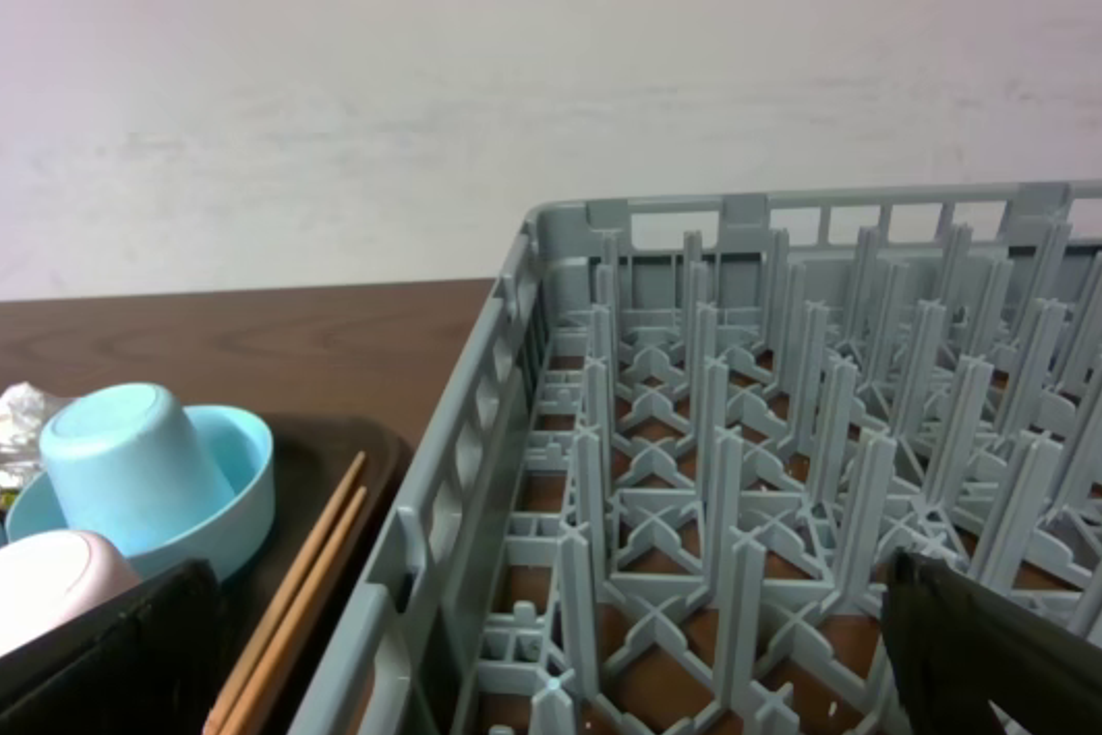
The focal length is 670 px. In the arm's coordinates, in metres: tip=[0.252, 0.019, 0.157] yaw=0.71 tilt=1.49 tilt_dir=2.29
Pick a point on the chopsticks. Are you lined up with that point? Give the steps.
Chopsticks: at (307, 570)
Where the gripper would land, going straight down: below the picture
Gap right in the picture ≈ -0.128 m
Gap up in the picture ≈ 0.164 m
Picture right, in the arm's axes = (cos(yaw), sin(yaw)) = (cos(0.71), sin(0.71)) = (0.758, 0.652)
Picture up, in the arm's axes = (-sin(yaw), cos(yaw)) = (-0.652, 0.758)
Move = gap right · picture right + gap up · picture up = -0.128 · (0.758, 0.652) + 0.164 · (-0.652, 0.758) = (-0.204, 0.041) m
Target = tip + move = (0.252, 0.019) + (-0.204, 0.041) = (0.048, 0.060) m
Distance to move = √((-0.204)² + 0.041²) = 0.208 m
Lined up (within 0.02 m)? 0.208 ≥ 0.02, so no
